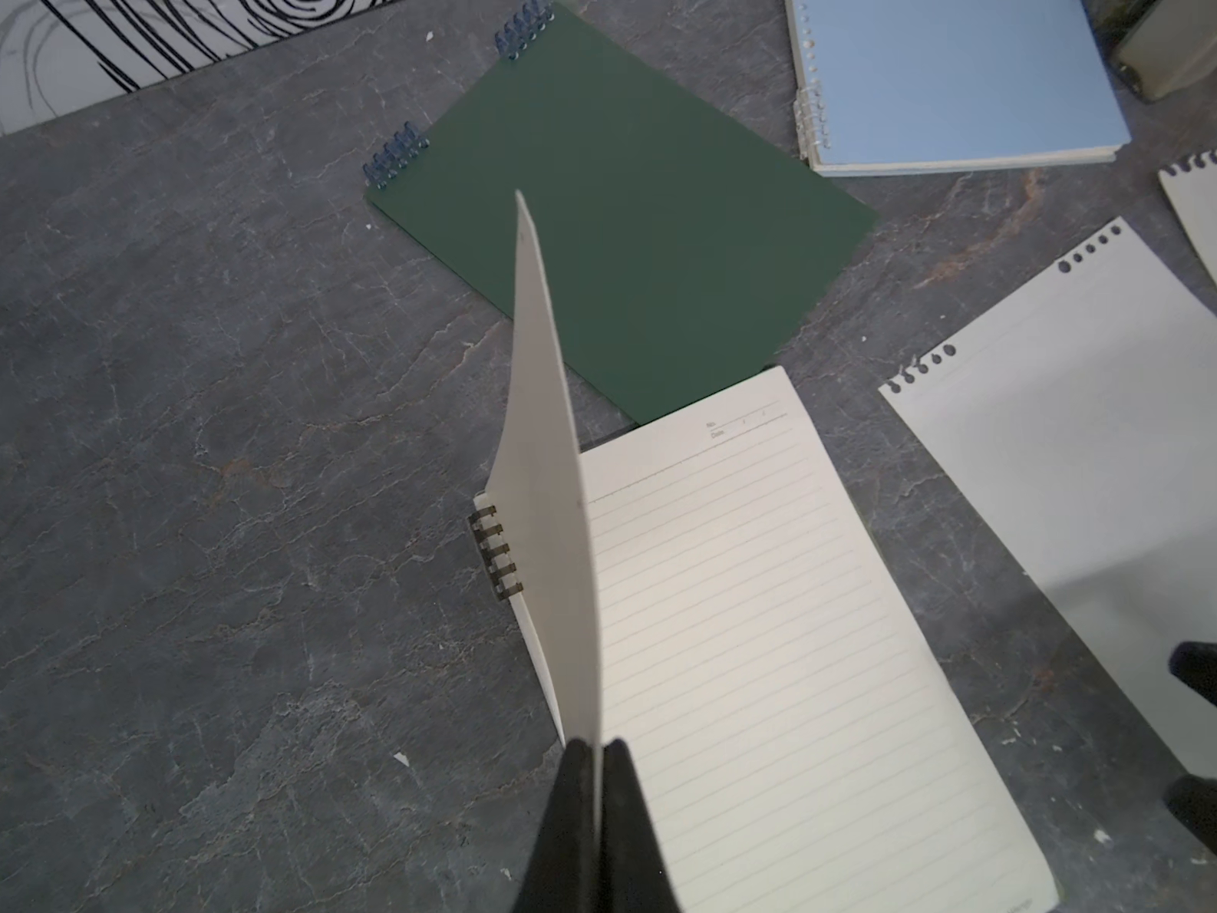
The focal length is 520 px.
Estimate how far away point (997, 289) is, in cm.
29.7
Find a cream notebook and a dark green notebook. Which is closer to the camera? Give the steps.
Cream notebook: pixel (830, 803), depth ≈ 24.0 cm
Dark green notebook: pixel (697, 235), depth ≈ 31.5 cm
Depths: 24.0 < 31.5
Closer to the camera: cream notebook
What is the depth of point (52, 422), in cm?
30.8
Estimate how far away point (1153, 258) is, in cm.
29.5
